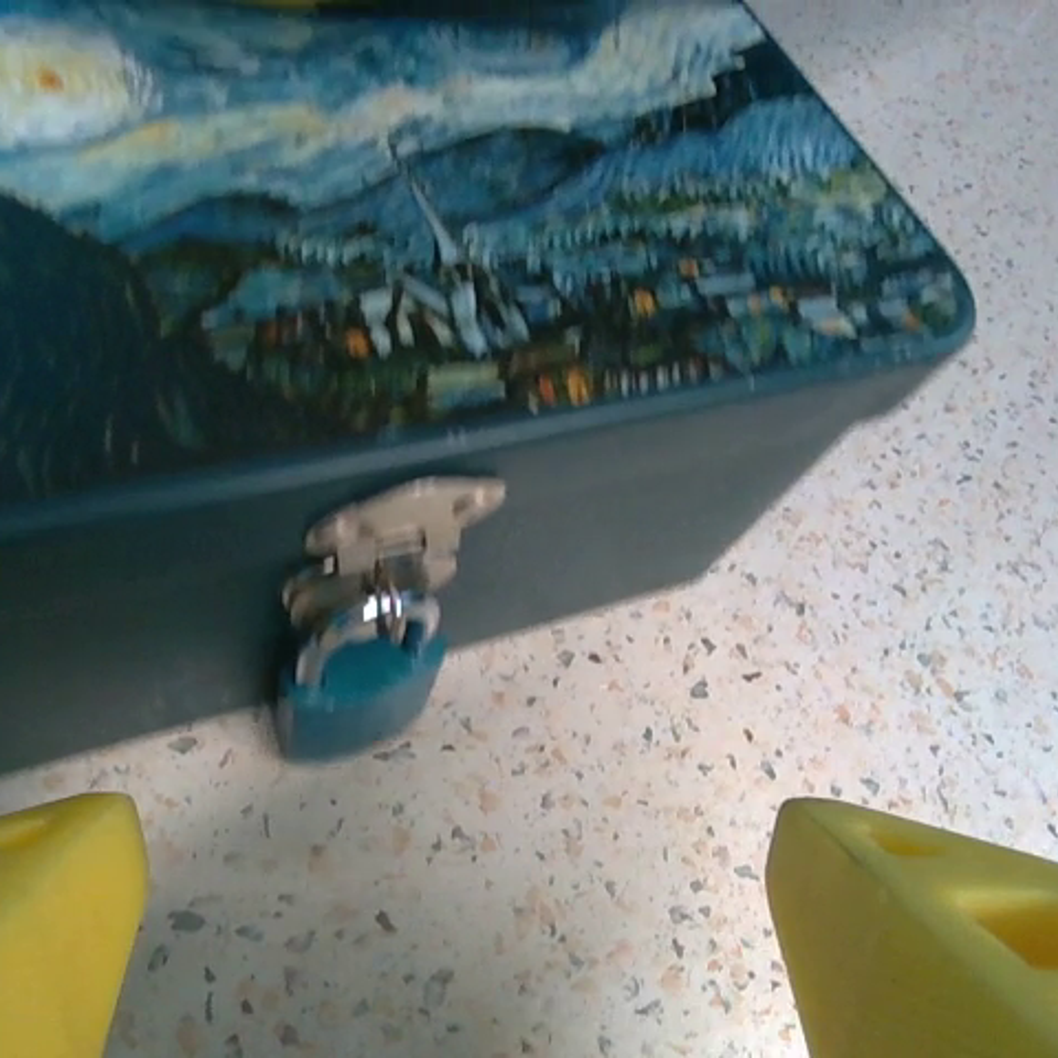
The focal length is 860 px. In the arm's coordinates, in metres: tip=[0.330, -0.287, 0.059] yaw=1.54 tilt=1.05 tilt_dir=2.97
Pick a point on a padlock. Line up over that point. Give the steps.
Padlock: at (362, 677)
Where the gripper would land: (388, 907)
Error right in the image ≈ -0.010 m
Error up in the image ≈ 0.025 m
Image right, in the arm's axes = (cos(yaw), sin(yaw)) = (cos(1.54), sin(1.54)) = (0.031, 1.000)
Image up, in the arm's axes = (-sin(yaw), cos(yaw)) = (-1.000, 0.031)
Move = error right × image right + error up × image up = -0.010 × (0.031, 1.000) + 0.025 × (-1.000, 0.031) = (-0.025, -0.009) m
Target = tip + move = (0.330, -0.287) + (-0.025, -0.009) = (0.305, -0.296) m
Length of the move = √((-0.025)² + (-0.009)²) = 0.027 m
Already lined up (within 0.02 m)? 0.027 ≥ 0.02, so no
